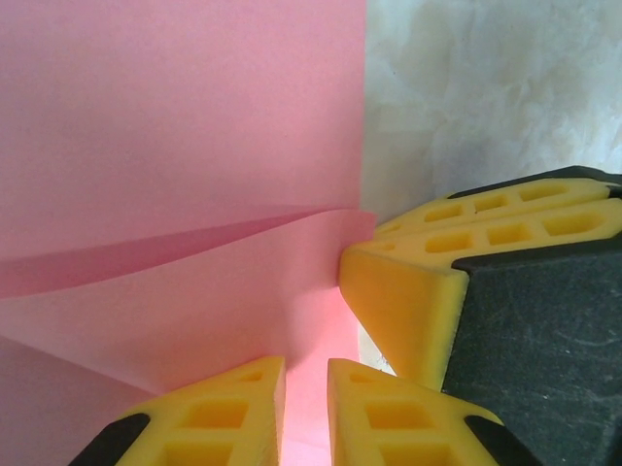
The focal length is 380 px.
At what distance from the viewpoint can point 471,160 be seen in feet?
0.428

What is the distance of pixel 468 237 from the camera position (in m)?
0.086

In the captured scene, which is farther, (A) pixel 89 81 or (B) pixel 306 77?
(B) pixel 306 77

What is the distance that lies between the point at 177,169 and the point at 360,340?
0.259ft

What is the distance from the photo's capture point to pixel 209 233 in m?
0.082

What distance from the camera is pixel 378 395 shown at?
0.071m

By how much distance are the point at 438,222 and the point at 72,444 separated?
0.098 meters

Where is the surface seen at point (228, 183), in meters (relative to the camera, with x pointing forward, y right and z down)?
(0.082, -0.016, -0.011)

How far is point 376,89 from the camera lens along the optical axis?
0.321 feet

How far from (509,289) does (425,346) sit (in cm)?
1.9

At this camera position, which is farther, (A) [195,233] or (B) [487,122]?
(B) [487,122]

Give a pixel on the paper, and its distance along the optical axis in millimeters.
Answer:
[175,136], 73 millimeters

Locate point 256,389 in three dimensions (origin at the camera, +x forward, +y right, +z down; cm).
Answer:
(7.3, -0.9, 2.9)

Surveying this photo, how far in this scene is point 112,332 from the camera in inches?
2.94

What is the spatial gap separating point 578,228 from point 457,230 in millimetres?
24

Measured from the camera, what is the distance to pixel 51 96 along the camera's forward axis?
6.0 cm

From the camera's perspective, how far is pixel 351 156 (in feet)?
0.325

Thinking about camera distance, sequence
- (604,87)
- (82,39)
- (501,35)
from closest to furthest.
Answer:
(82,39)
(501,35)
(604,87)
